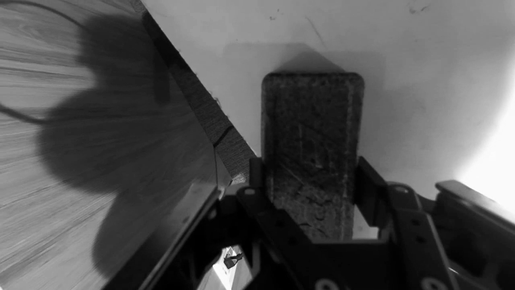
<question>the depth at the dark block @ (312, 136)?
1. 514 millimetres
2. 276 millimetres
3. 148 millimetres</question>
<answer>3</answer>
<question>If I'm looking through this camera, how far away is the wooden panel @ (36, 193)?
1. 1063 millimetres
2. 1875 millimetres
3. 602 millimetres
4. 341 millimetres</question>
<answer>4</answer>
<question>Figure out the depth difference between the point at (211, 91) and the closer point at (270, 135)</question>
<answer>25 millimetres</answer>
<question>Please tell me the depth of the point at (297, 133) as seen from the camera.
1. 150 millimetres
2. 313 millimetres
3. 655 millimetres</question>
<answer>1</answer>
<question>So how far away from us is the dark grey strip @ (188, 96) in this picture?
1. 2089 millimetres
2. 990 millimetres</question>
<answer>2</answer>
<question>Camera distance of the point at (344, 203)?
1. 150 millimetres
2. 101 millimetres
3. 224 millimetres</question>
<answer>1</answer>
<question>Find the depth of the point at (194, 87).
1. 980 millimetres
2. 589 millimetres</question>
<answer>1</answer>
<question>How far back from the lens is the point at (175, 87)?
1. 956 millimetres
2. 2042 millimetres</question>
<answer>1</answer>
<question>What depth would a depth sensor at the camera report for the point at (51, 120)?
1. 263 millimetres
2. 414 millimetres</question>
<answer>2</answer>
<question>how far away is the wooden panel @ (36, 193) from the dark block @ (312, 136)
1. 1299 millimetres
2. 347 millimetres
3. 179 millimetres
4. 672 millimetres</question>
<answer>2</answer>
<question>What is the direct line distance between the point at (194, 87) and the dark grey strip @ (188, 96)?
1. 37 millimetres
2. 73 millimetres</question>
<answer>1</answer>
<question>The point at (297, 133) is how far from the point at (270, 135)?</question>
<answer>14 millimetres</answer>
